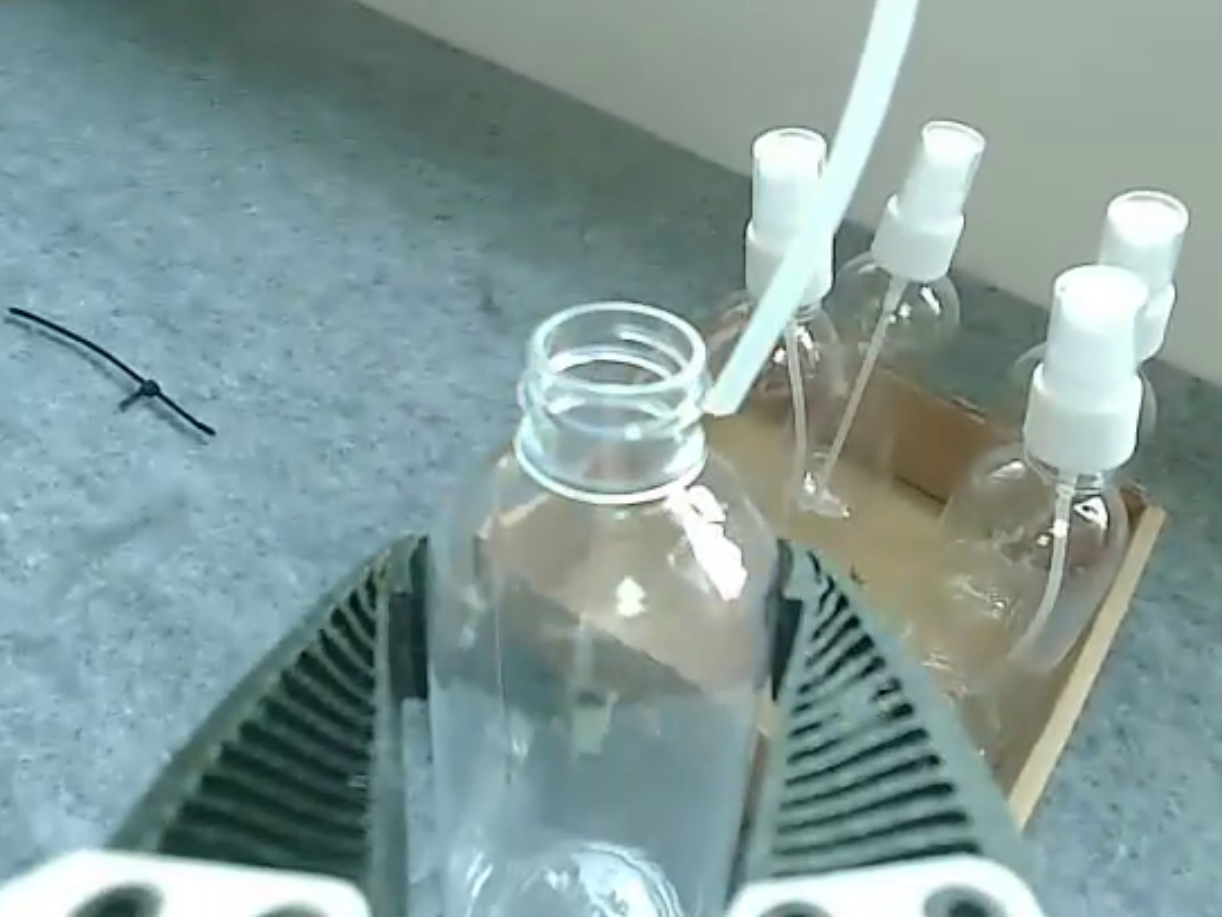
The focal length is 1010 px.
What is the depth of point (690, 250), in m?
0.484
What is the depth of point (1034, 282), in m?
0.486
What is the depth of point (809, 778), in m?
0.089
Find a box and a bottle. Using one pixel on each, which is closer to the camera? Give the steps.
Box: pixel (944, 434), depth ≈ 35.0 cm
Bottle: pixel (603, 563), depth ≈ 11.1 cm
Compare the depths: 11.1 < 35.0
Answer: bottle
